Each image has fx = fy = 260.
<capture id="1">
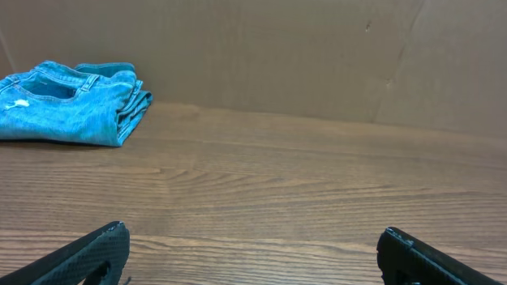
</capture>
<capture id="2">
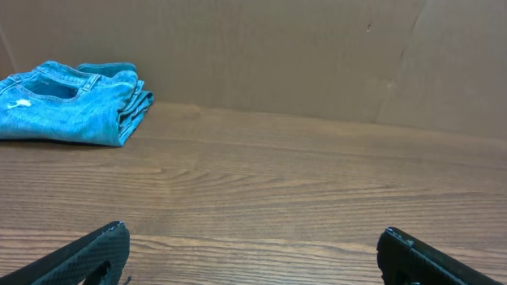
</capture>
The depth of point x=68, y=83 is 0.463 m.
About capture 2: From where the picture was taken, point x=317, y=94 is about 0.615 m away.
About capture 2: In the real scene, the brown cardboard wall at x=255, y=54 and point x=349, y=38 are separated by 0.200 m, point to point.
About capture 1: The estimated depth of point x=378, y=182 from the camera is 0.431 m.
